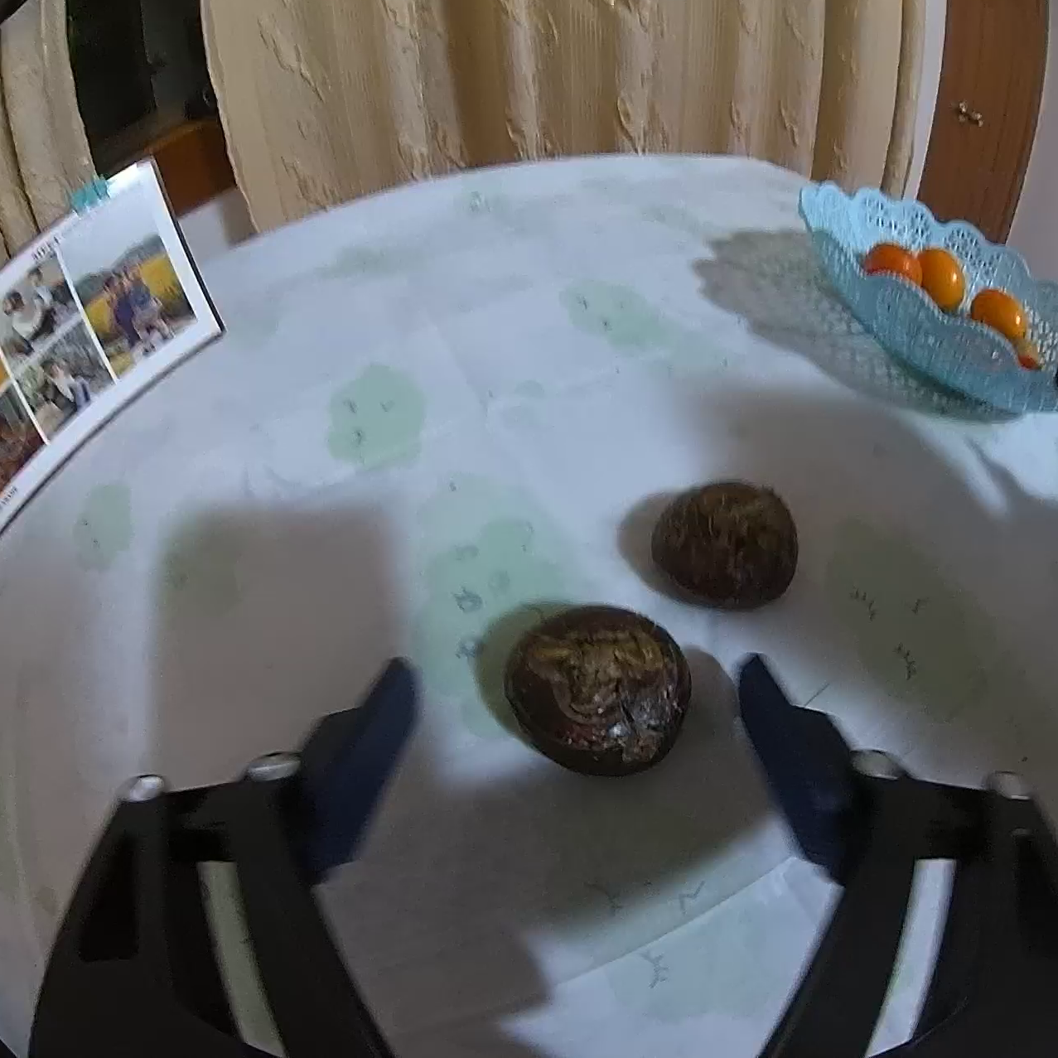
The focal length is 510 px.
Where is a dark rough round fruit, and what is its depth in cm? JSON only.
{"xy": [596, 685], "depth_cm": 10.2}
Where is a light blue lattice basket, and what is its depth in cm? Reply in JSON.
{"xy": [951, 349], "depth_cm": 15.4}
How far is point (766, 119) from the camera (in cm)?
60.2
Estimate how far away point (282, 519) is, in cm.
16.1
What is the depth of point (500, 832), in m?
0.103
